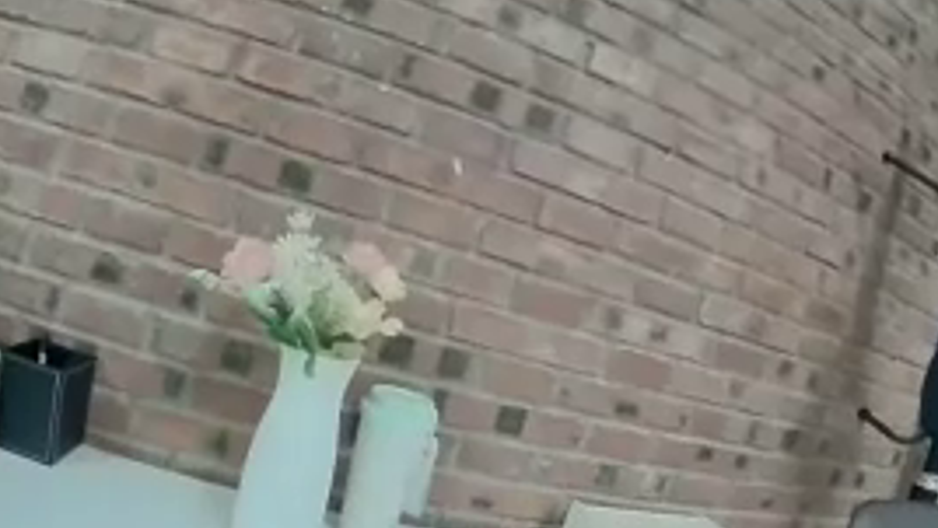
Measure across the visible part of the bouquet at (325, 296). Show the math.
True span ≈ 14.1 cm
Edge pixels: (253, 238), (376, 337)
Apparent span = sqrt((376 - 253)^2 + (337 - 238)^2) = 158 px
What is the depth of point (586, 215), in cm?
72.3
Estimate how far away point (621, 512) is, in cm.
73.4
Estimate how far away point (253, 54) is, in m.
0.58
